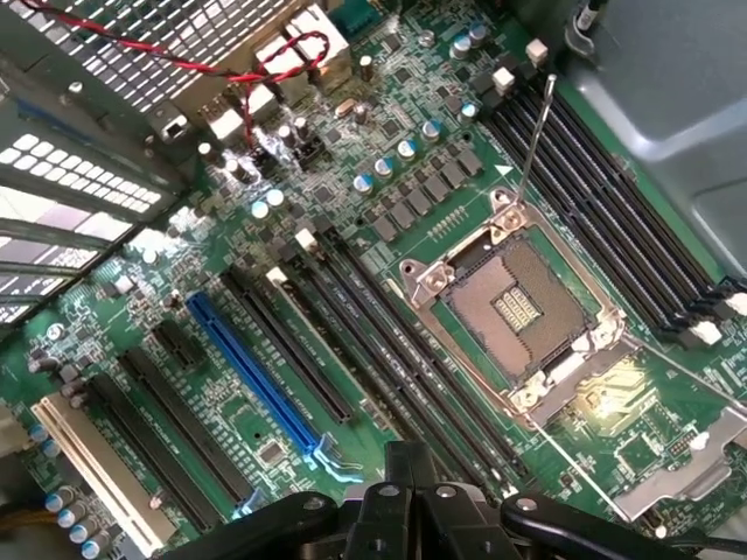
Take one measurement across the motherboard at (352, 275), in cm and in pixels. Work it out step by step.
Physical span ≈ 31.4 cm
Edges: (73, 287), (713, 260)
Apparent span = √((713 - 73)² + (287 - 260)²) = 641 px
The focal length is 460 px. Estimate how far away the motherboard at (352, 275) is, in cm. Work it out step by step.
Distance from the camera = focal length × physical span / apparent span = 460 × 31.4 / 641 = 22.5 cm
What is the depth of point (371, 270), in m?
0.224
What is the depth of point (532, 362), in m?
0.220
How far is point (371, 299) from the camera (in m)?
0.223
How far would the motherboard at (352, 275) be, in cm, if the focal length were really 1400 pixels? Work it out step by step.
Distance from the camera = focal length × physical span / apparent span = 1400 × 31.4 / 641 = 68.6 cm
